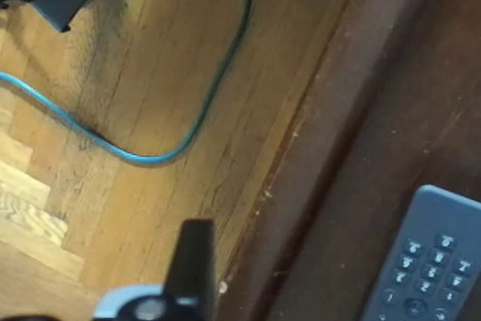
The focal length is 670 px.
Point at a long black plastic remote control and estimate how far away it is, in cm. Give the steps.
Pixel: (450, 227)
Endpoints: (376, 283), (454, 317)
Size in pixels = √((454 - 376)² + (317 - 283)²) = 85 px
Physical size ≈ 4.4 cm
Depth = focal length × physical size / size in pixels = 670 × 4.4 / 85 = 34.7 cm
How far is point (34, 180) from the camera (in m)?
1.254
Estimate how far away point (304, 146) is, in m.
0.343
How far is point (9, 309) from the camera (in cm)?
136.6
